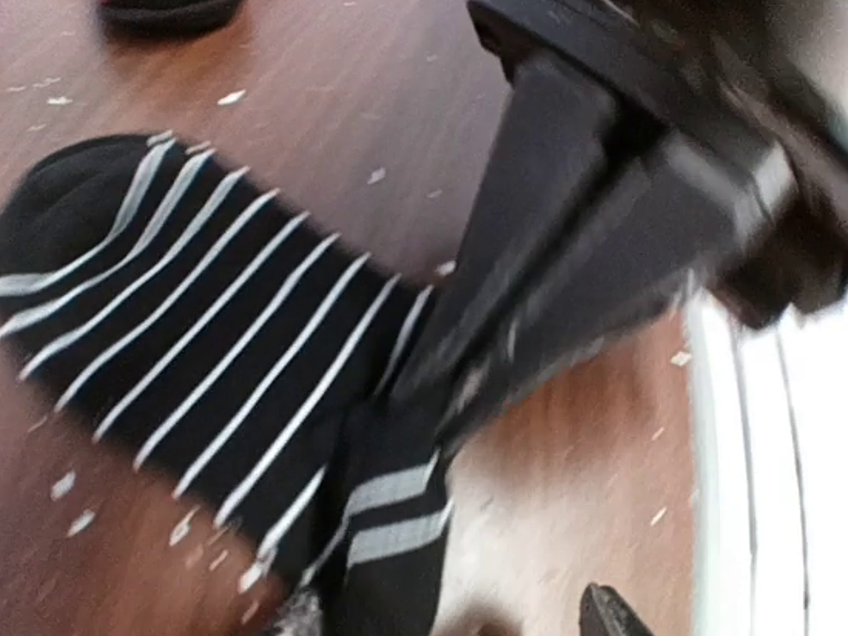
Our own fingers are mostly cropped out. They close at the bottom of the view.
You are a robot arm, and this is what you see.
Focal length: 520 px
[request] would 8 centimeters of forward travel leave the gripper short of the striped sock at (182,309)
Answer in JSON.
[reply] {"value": false}
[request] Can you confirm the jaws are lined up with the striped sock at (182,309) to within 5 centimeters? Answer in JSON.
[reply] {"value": false}
